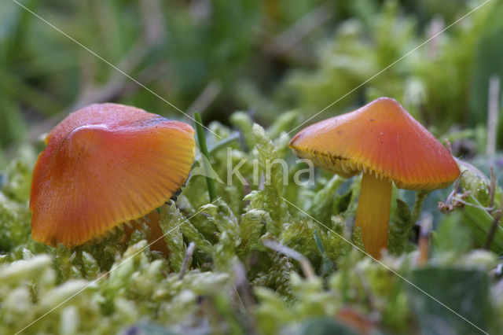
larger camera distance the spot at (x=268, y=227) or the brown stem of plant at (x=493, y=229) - the spot at (x=268, y=227)
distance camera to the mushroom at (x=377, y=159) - 120 mm
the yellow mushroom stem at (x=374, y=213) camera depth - 133 mm
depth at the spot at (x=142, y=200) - 121 mm
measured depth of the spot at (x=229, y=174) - 163 mm
